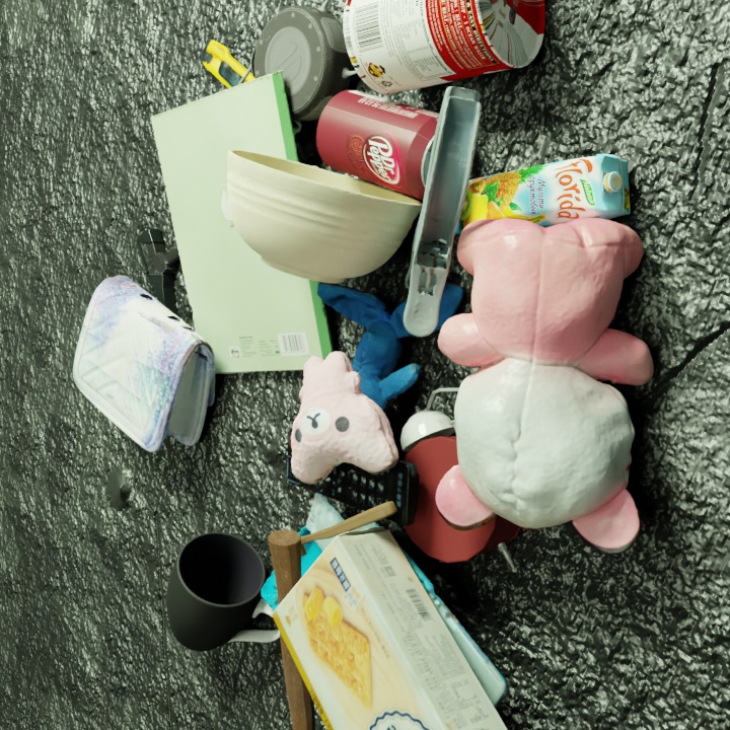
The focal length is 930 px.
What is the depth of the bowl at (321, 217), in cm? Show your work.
Edges: (223, 193), (400, 245)
True size ≈ 14.1 cm
Apparent size = √((400 - 223)² + (245 - 193)²) = 184 px
Depth = focal length × true size / apparent size = 930 × 14.1 / 184 = 71.3 cm
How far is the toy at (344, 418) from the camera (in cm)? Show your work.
Edges: (314, 356), (314, 485)
True size ≈ 9.5 cm
Apparent size = 485 - 356 = 129 px
Depth = focal length × true size / apparent size = 930 × 9.5 / 129 = 68.5 cm
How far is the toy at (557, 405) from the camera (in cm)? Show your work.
Edges: (608, 219), (599, 549)
True size ≈ 21.5 cm
Apparent size = √((608 - 599)² + (549 - 219)²) = 330 px
Depth = focal length × true size / apparent size = 930 × 21.5 / 330 = 60.6 cm
